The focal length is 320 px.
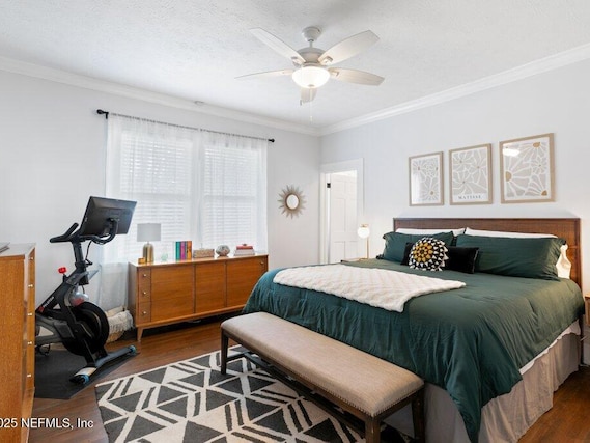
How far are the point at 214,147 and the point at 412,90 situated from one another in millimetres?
2616

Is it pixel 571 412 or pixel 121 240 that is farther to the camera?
pixel 121 240

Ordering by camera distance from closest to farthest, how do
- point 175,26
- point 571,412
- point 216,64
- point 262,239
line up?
point 571,412 → point 175,26 → point 216,64 → point 262,239

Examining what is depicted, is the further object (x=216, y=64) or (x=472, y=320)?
(x=216, y=64)

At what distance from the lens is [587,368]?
2654 mm

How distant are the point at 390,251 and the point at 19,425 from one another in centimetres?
330

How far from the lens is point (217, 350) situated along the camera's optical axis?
3.19 m

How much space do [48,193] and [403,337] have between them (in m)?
3.60

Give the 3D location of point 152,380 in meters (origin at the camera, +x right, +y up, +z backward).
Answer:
(-1.13, -1.27, -2.59)

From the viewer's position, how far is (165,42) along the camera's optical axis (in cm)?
271

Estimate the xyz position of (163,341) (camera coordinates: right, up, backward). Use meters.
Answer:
(-1.39, -1.27, -3.44)

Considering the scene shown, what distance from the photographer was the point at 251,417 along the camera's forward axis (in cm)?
206

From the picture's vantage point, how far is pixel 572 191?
9.24 feet

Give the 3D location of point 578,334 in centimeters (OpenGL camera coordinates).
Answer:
(240, -96, -259)

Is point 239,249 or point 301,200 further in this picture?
point 301,200

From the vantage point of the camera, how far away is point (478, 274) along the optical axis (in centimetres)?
277

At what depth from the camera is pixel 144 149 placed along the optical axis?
3854 mm

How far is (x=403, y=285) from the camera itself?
6.96 ft

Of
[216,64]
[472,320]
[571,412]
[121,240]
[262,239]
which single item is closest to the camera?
[472,320]

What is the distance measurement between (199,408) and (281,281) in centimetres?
107

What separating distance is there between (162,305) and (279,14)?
9.92ft

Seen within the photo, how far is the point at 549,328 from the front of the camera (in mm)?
2070

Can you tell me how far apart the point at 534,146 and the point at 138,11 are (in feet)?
11.9
